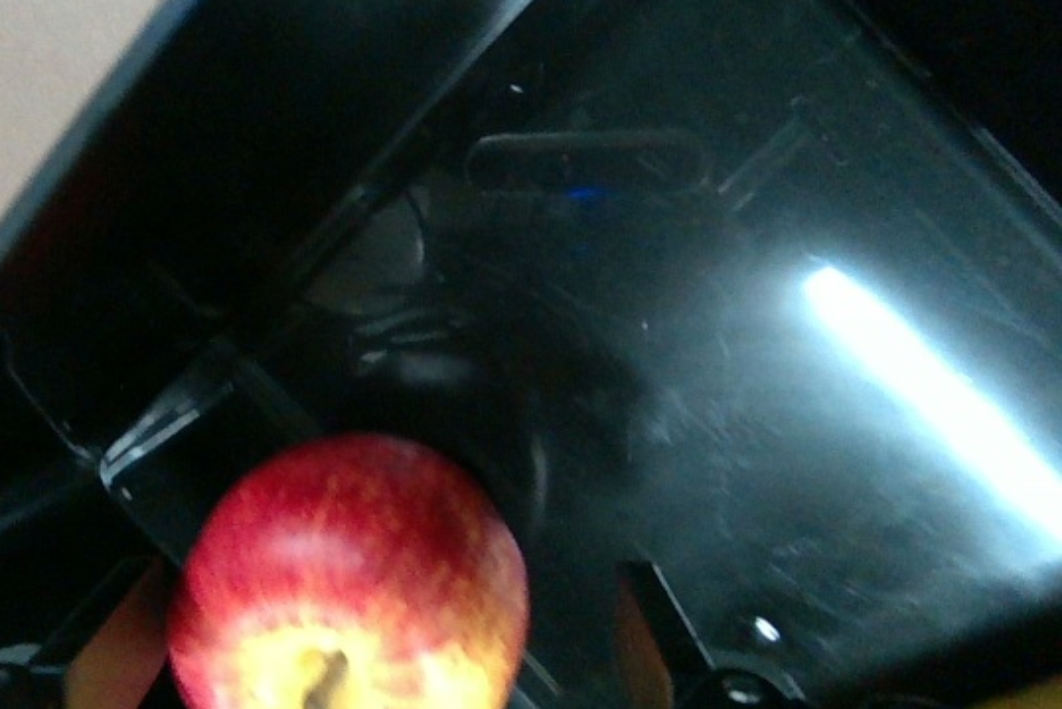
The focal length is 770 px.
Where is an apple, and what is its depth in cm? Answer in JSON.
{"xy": [348, 613], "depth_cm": 13.2}
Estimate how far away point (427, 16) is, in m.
0.167
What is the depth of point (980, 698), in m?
0.177
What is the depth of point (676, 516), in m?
0.184
